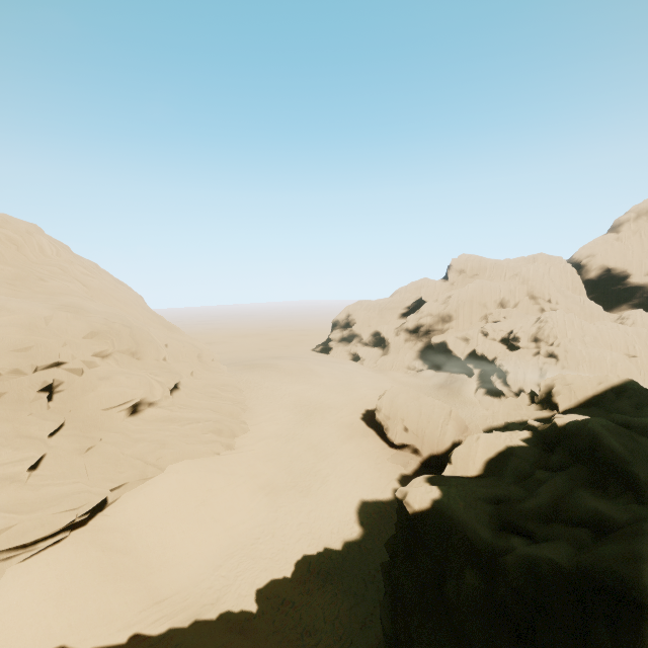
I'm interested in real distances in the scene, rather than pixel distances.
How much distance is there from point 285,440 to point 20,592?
19.3 metres

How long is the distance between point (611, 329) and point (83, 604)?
72.1 meters

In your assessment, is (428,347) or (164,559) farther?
(428,347)

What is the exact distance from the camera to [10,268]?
71.9ft

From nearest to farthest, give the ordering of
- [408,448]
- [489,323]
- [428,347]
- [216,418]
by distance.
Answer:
[216,418] → [408,448] → [489,323] → [428,347]

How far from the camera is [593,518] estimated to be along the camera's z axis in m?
7.39

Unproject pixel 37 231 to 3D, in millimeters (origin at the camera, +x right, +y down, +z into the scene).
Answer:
(-24126, -7814, 27328)

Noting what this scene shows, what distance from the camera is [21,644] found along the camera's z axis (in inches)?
456

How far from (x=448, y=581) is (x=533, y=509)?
9.26 feet

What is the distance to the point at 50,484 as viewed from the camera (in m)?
14.9

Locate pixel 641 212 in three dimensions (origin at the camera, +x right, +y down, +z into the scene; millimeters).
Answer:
(76416, -26934, 78000)

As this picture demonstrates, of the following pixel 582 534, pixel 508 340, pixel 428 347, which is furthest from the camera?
pixel 428 347

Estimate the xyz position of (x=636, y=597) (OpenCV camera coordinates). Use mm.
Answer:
(4617, 4048, 4789)

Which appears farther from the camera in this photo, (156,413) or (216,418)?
(216,418)

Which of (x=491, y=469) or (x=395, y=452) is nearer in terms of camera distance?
(x=491, y=469)

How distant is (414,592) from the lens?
8.62 meters

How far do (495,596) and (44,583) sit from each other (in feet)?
55.1

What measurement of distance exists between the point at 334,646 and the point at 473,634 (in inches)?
448

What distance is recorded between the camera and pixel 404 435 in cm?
3206

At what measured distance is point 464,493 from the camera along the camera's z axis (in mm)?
9586

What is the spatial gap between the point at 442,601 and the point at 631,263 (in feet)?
308

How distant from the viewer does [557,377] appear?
2553cm

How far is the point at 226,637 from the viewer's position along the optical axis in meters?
14.3
